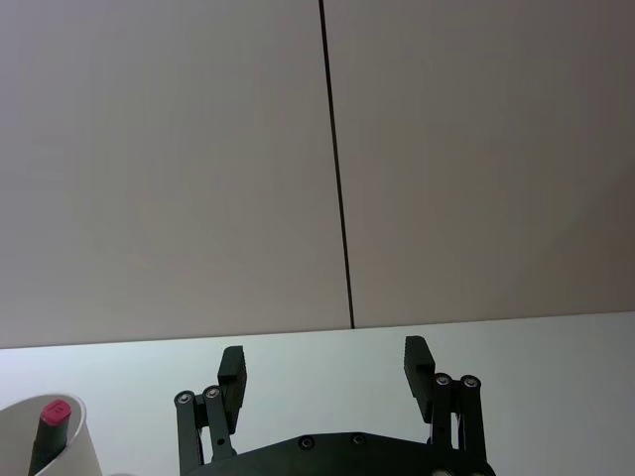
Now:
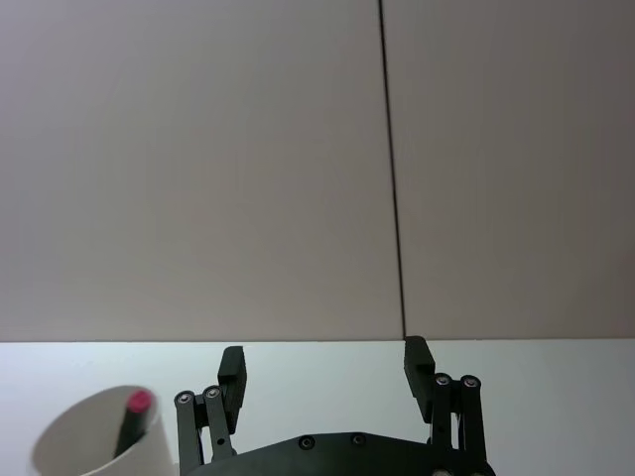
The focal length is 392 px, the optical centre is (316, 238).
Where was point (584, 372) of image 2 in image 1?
[522, 351]
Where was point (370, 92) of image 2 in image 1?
[313, 75]
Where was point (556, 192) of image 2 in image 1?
[495, 179]
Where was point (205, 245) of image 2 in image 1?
[143, 237]
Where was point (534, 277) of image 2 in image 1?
[476, 261]
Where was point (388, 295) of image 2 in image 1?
[336, 283]
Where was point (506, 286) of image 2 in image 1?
[450, 271]
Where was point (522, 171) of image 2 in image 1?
[463, 157]
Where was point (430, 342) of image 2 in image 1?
[378, 329]
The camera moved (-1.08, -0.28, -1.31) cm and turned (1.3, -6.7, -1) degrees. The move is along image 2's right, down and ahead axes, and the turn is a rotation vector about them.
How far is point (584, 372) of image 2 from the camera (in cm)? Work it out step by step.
Same point in image 1: (522, 351)
Lens distortion: small
With the camera's turn undone = (522, 351) rotated by (-1.3, 6.7, 1) degrees = (584, 374)
Disparity in y = 374 - 372 = 2 px, too small to triangulate
Depth by eye ≈ 44.7 cm
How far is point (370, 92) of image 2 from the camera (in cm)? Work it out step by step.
Same point in image 1: (313, 75)
Lens distortion: small
With the camera's turn undone = (313, 75) rotated by (-1.3, 6.7, 1) degrees = (362, 85)
Disparity in x = 362 - 370 = -8 px, too small to triangulate
Depth by eye ≈ 41.4 cm
